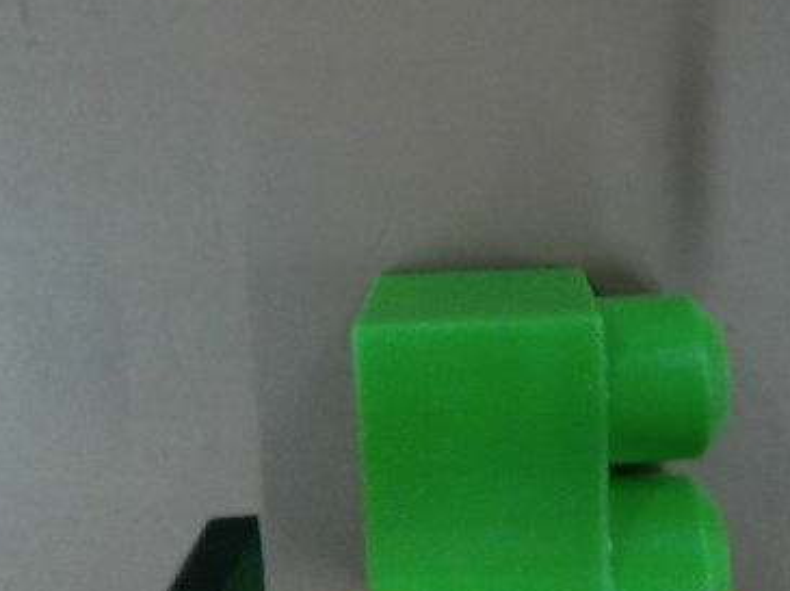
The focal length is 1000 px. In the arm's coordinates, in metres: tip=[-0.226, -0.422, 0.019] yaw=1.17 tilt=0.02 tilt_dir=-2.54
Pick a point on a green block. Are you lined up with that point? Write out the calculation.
Green block: pixel (520, 557)
Where the gripper would land: (565, 542)
Offset right in the image ≈ -0.007 m
Offset up in the image ≈ 0.002 m
Image right, in the arm's axes = (cos(yaw), sin(yaw)) = (cos(1.17), sin(1.17)) = (0.390, 0.921)
Image up, in the arm's axes = (-sin(yaw), cos(yaw)) = (-0.921, 0.390)
Move = offset right * image right + offset up * image up = -0.007 * (0.390, 0.921) + 0.002 * (-0.921, 0.390) = (-0.005, -0.006) m
New position = tip + move = (-0.226, -0.422) + (-0.005, -0.006) = (-0.231, -0.428) m
Length of the move = sqrt((-0.005)^2 + (-0.006)^2) = 0.008 m
Lined up (within 0.02 m)? 0.008 < 0.02, so yes
